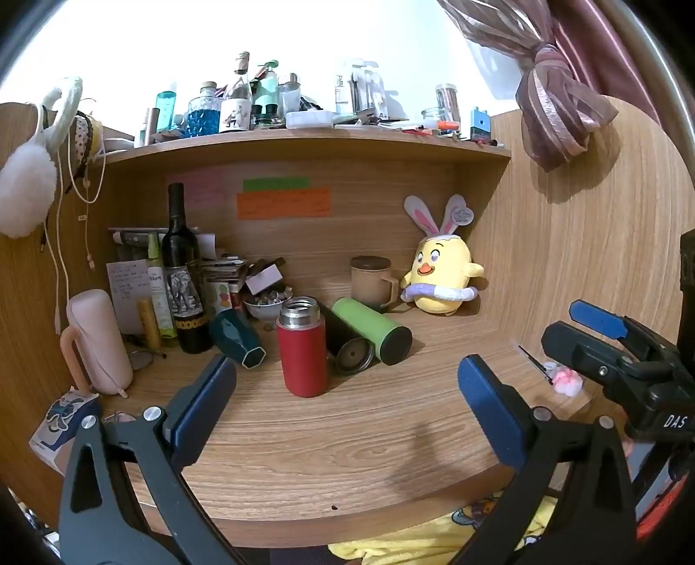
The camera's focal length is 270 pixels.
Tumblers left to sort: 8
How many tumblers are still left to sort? There are 8 tumblers left to sort.
Tell me the distance from the camera to the green tumbler located at (374, 330). (Unit: cm) No need to be exact. Answer in JSON. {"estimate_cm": 40}
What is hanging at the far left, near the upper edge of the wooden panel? It is a pair of white headphones with a fluffy ear cover.
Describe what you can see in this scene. A wooden desk with a raised shelf holds several bottles and tumblers, along with a yellow chick plush wearing bunny ears. More bottles and small items crowd the shelf above, and fluffy white headphones hang on the left. Black gripper parts with blue pads reach in from the bottom and the right.
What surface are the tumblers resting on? They are resting on a light wooden desk with visible grain.
